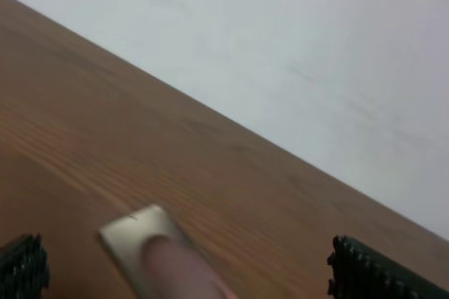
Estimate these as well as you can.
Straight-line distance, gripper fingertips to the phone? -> 19.4 cm
